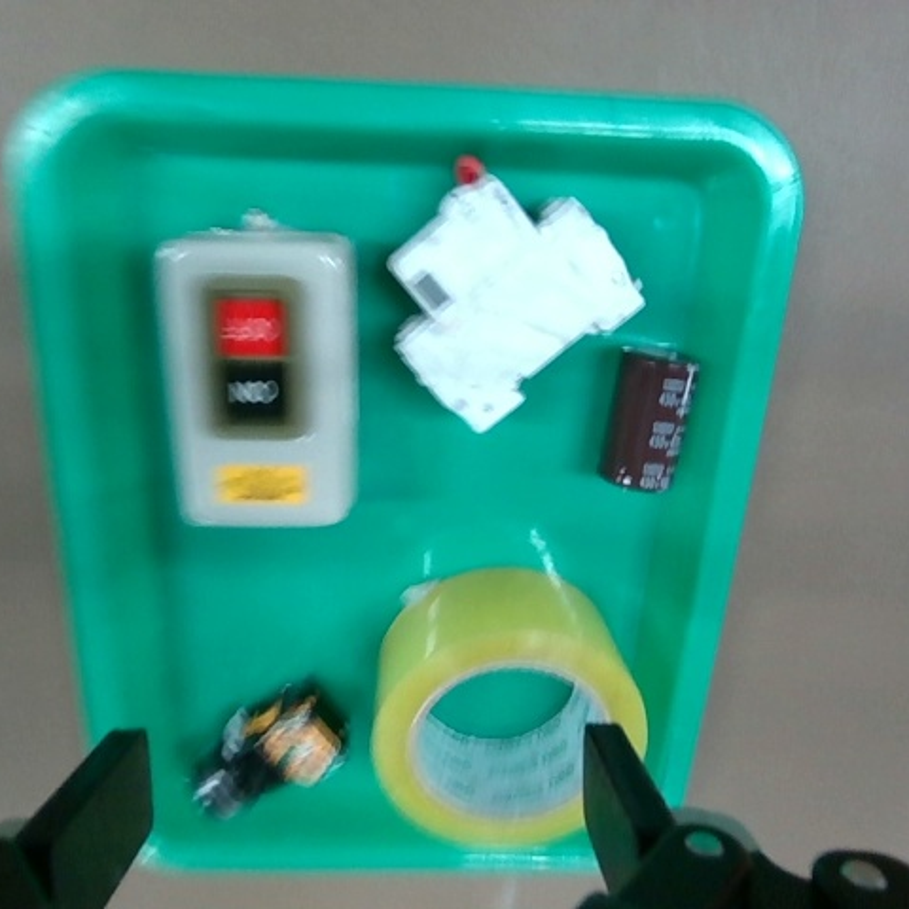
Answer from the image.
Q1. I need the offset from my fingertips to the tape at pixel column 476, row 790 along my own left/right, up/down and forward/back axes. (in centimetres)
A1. 3.6 cm to the right, 9.6 cm down, 15.0 cm forward

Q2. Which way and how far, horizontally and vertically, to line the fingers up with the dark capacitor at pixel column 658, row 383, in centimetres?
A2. 9.8 cm to the right, 8.2 cm up

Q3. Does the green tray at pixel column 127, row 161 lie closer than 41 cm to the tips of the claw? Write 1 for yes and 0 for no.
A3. 1

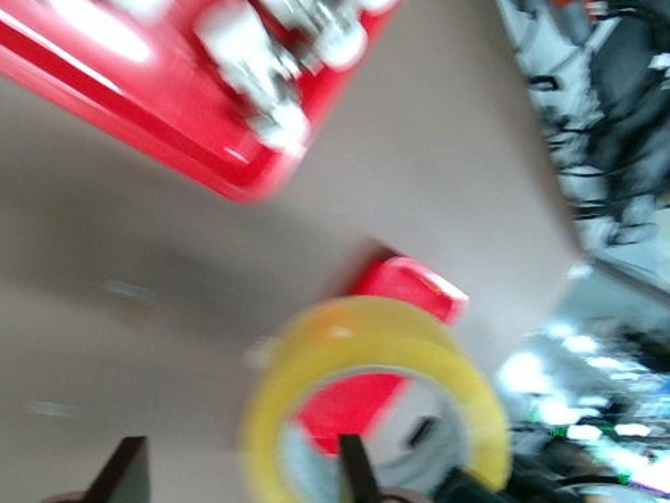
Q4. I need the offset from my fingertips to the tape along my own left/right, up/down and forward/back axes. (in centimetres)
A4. 4.4 cm to the right, 2.1 cm up, 8.6 cm forward

